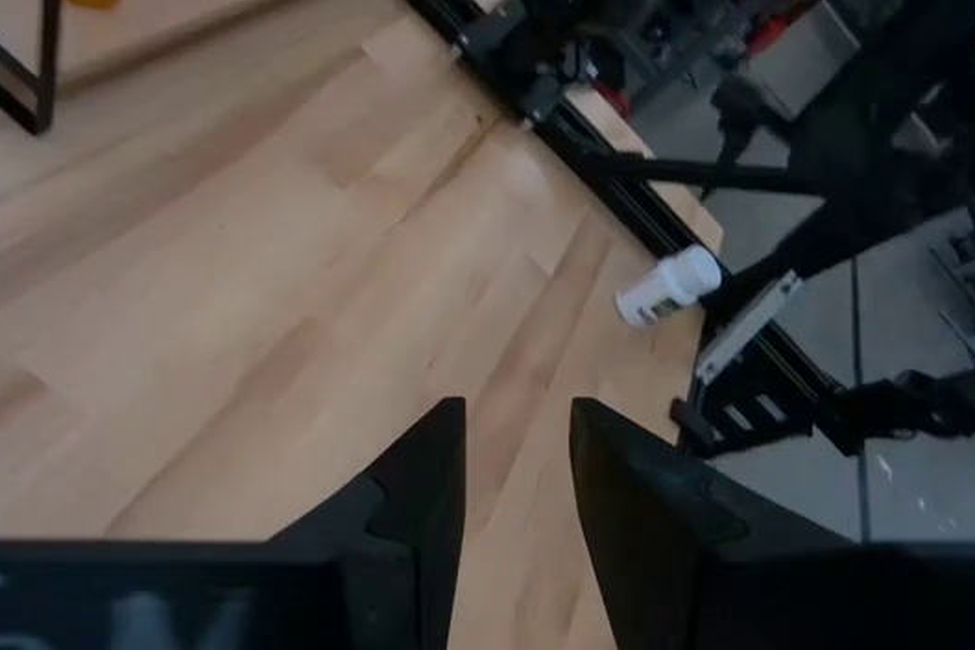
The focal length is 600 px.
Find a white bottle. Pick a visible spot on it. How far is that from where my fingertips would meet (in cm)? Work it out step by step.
Where the fingertips would meet: pixel (524, 428), depth ~ 11.0 cm
White bottle: pixel (684, 277), depth ~ 56.1 cm
Ahead = object depth - fingertip depth = 56.1 - 11.0 = 45.1 cm
Right of the fingertips ~ 19.2 cm
Down from the fingertips ~ -6.2 cm
Distance = sqrt(ahead**2 + right**2 + down**2) = sqrt(45.1**2 + 19.2**2 + (-6.2)**2) = 49.4 cm
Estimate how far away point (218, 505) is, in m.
0.323
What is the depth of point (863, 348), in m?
3.184
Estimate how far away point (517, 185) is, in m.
0.604
